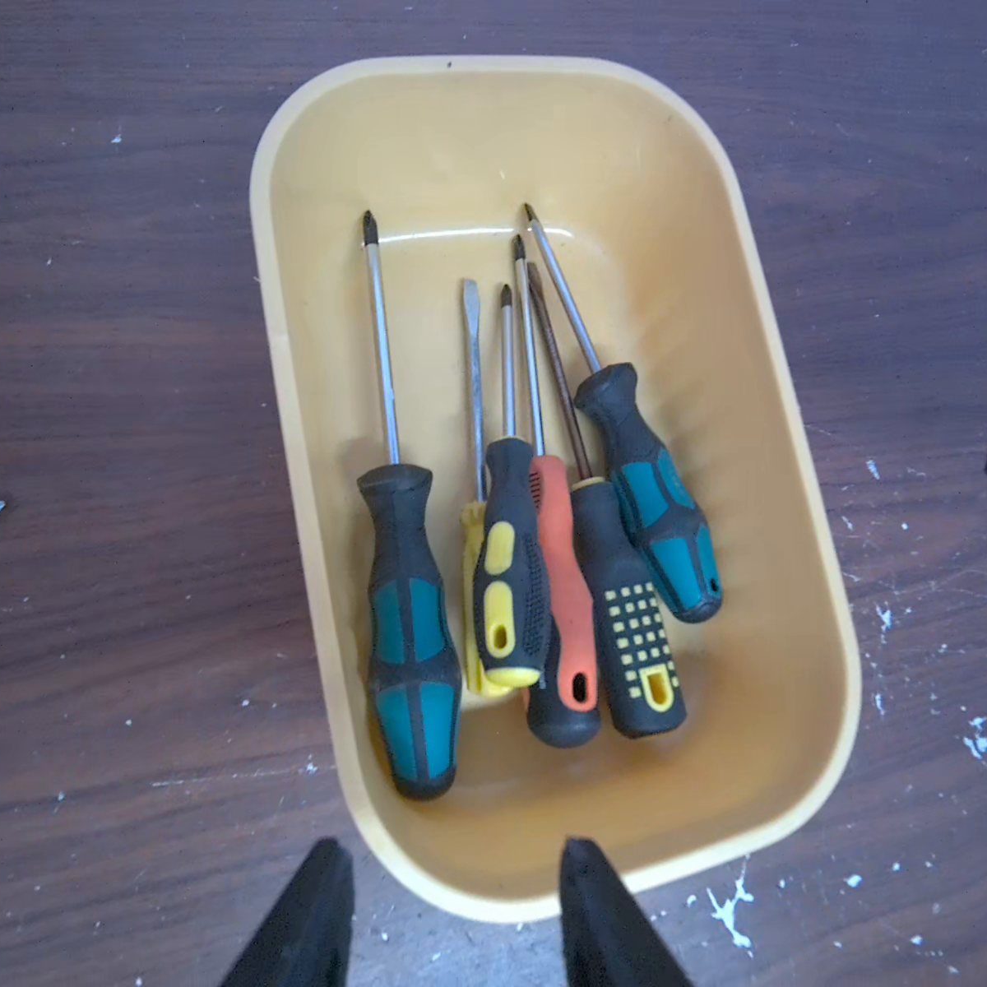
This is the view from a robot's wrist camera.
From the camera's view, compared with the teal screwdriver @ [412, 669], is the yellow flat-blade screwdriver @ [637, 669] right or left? Right
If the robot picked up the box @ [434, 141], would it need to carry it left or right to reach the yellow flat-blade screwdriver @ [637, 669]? Right
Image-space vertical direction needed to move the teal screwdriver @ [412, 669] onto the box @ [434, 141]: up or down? Up
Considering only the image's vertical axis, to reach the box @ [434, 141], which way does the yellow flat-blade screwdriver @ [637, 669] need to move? Up
